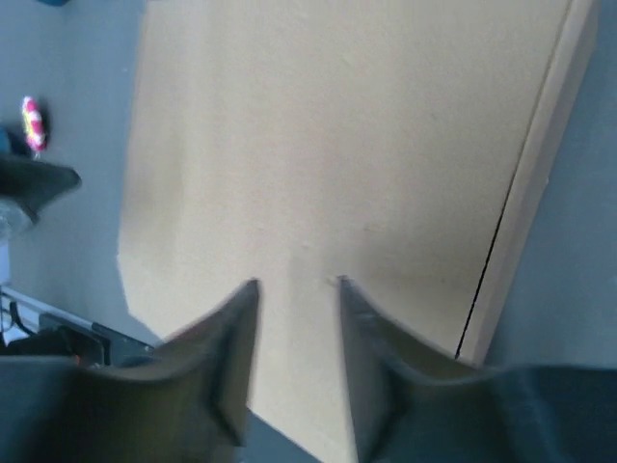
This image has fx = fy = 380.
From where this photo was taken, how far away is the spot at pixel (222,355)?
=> It's about 8.1 cm away.
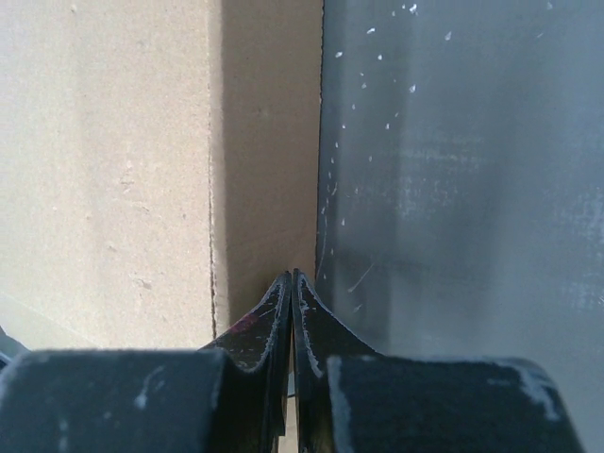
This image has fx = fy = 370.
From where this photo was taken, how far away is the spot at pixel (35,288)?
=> It's about 21.5 cm away.
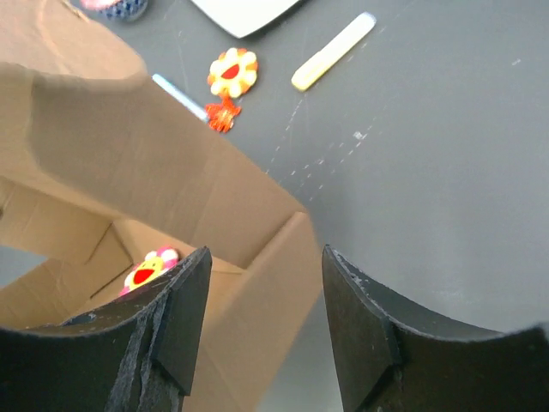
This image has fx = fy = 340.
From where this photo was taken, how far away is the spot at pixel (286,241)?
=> It's about 21.6 cm away.
